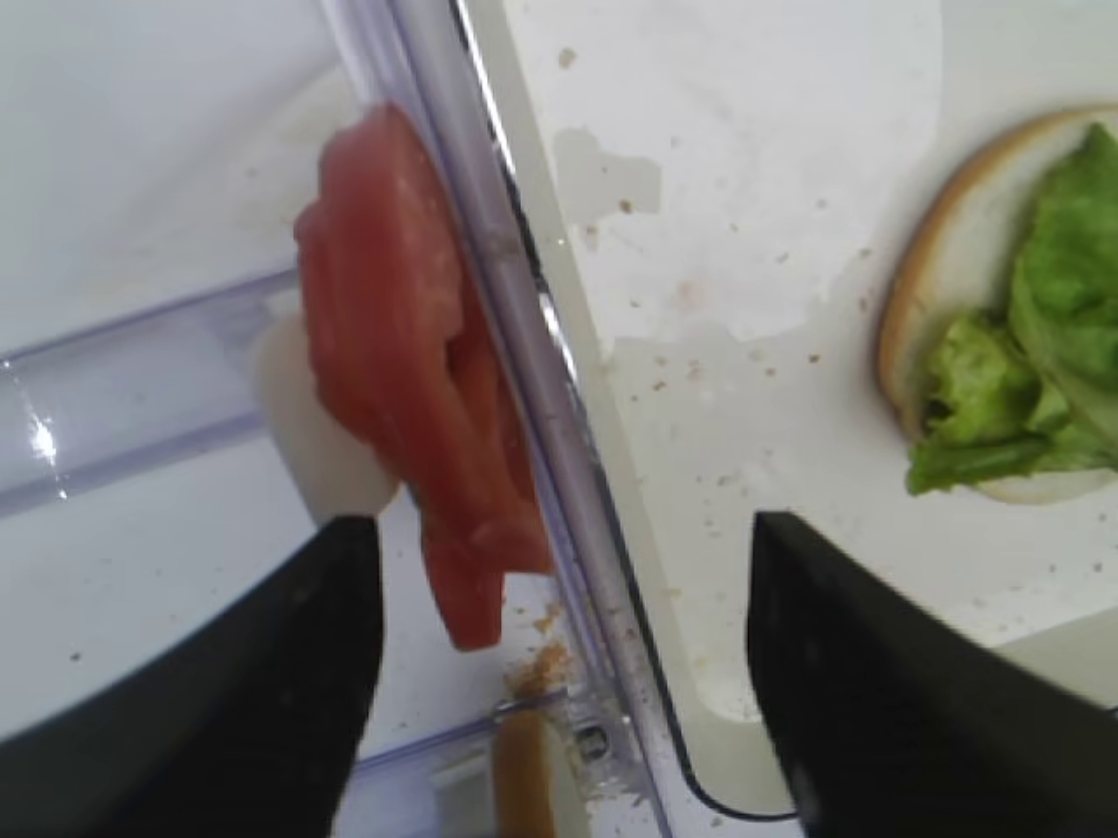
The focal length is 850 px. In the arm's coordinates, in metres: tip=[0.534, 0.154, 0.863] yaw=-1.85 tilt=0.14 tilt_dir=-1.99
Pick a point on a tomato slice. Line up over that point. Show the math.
Tomato slice: at (406, 365)
Where the gripper would land: (520, 401)
Offset right in the image ≈ -0.021 m
Offset up in the image ≈ 0.024 m
Image right, in the arm's axes = (cos(yaw), sin(yaw)) = (cos(-1.85), sin(-1.85)) = (-0.276, -0.961)
Image up, in the arm's axes = (-sin(yaw), cos(yaw)) = (0.961, -0.276)
Move = offset right · image right + offset up · image up = -0.021 · (-0.276, -0.961) + 0.024 · (0.961, -0.276) = (0.029, 0.014) m
New position = tip + move = (0.534, 0.154) + (0.029, 0.014) = (0.563, 0.168) m
Distance to move = √(0.029² + 0.014²) = 0.032 m
Already lined up (within 0.02 m)? 0.032 ≥ 0.02, so no
